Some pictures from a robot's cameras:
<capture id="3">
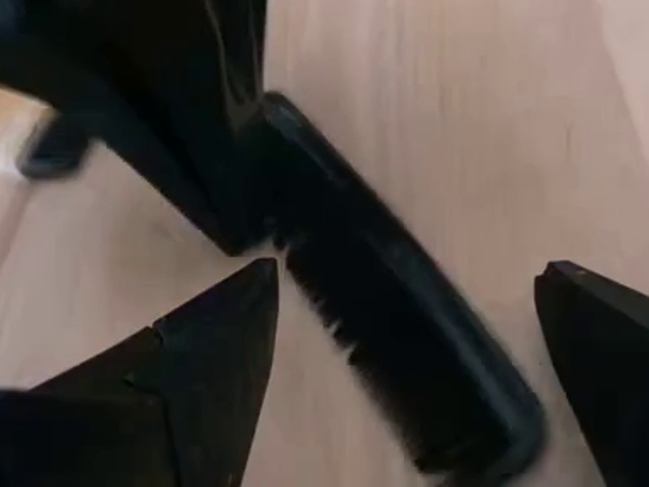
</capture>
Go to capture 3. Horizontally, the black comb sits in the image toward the right.
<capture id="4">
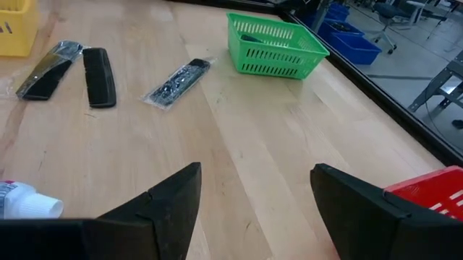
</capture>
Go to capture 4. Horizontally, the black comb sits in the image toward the left.
